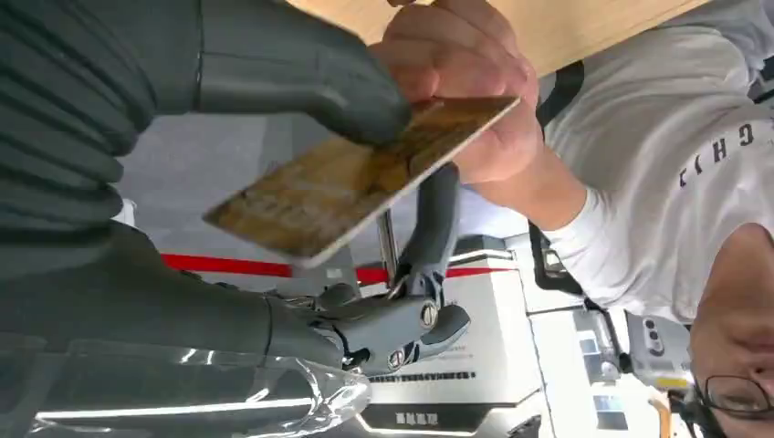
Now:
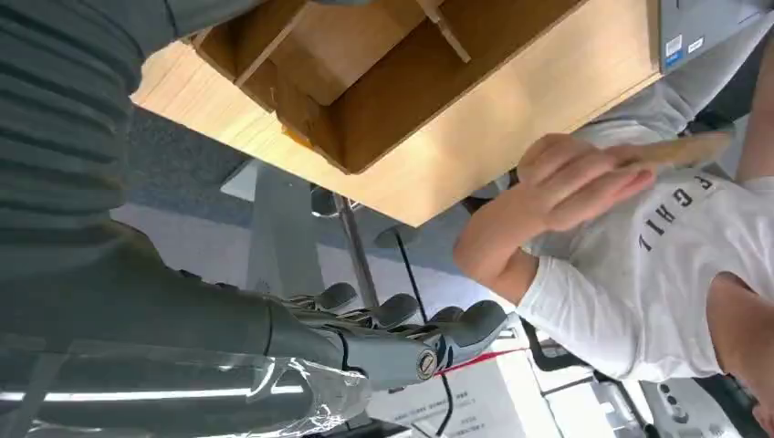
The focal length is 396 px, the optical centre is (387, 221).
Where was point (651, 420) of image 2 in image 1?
[627, 349]
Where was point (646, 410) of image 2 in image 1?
[625, 338]
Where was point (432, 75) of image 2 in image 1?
out of view
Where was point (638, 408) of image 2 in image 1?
[618, 336]
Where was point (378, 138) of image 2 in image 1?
out of view
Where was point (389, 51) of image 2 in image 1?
out of view
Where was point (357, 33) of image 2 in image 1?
out of view
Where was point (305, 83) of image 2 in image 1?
out of view
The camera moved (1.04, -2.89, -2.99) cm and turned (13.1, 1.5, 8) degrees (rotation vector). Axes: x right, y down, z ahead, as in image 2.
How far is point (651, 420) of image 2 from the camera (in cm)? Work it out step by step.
In image 1: (627, 349)
Lens distortion: small
With the camera's turn undone = (627, 349) rotated by (-13.1, -1.5, -8) degrees = (659, 417)
Disparity in x = 659 - 651 = 8 px, too small to triangulate
Depth by eye ≈ 145.4 cm
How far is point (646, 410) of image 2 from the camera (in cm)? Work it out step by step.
In image 1: (625, 338)
Lens distortion: small
With the camera's turn undone = (625, 338) rotated by (-13.1, -1.5, -8) degrees = (653, 404)
Disparity in x = 653 - 646 = 7 px, too small to triangulate
Depth by eye ≈ 151.8 cm
